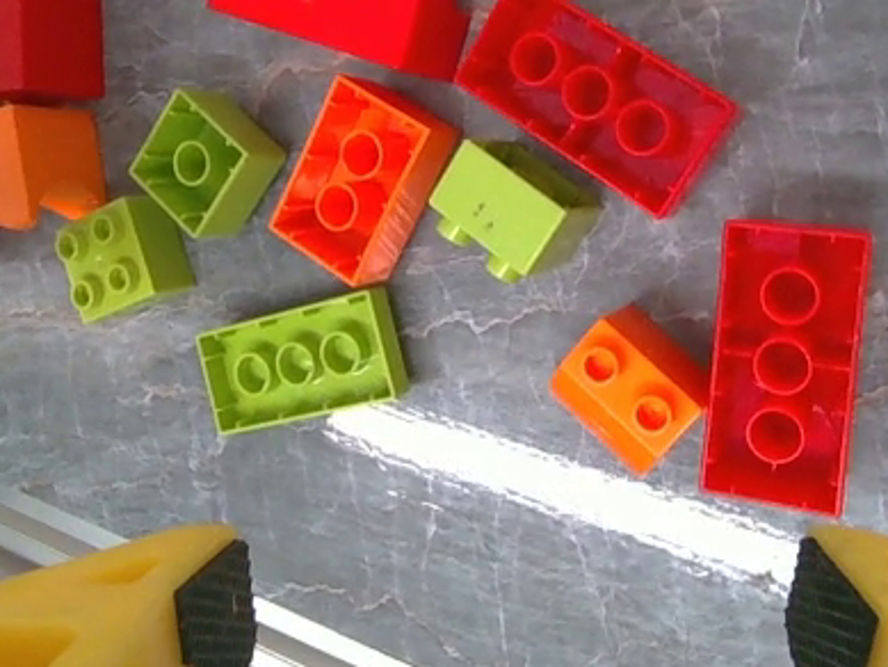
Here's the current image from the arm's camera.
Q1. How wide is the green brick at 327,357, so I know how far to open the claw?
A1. ~0.032 m.

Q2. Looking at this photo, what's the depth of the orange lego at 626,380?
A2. ~0.207 m.

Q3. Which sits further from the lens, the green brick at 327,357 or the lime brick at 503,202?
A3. The green brick.

